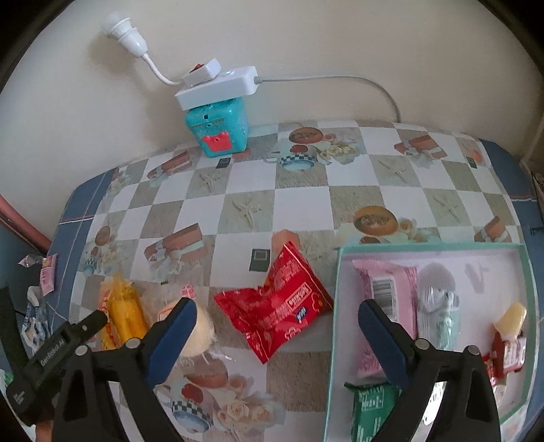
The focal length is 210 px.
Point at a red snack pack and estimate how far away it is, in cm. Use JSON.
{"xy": [274, 312], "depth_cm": 15.1}
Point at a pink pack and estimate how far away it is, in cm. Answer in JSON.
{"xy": [388, 283], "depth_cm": 14.9}
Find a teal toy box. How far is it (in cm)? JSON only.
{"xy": [220, 128], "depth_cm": 25.5}
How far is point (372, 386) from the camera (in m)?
0.12
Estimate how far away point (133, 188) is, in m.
0.33
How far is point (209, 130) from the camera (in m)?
0.26
